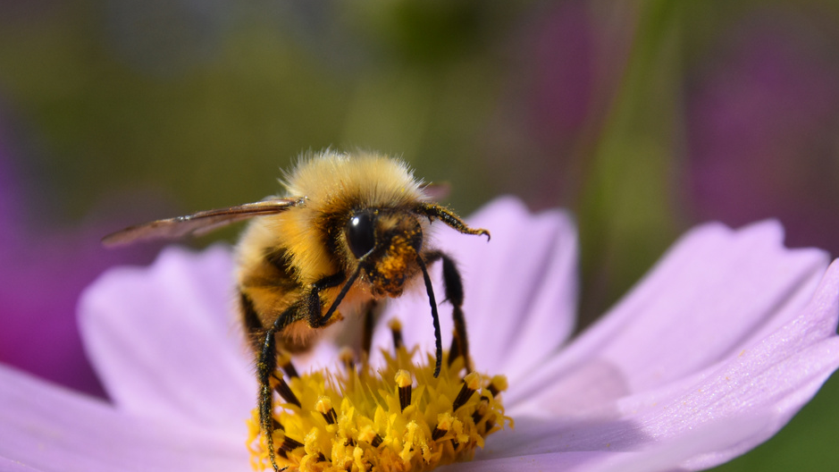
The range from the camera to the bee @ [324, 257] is 5.0 inches.
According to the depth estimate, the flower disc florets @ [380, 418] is 5.0 inches from the camera.
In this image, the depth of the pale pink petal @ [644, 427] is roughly 4.9 inches.
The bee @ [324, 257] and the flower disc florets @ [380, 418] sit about 0.4 inches from each other.
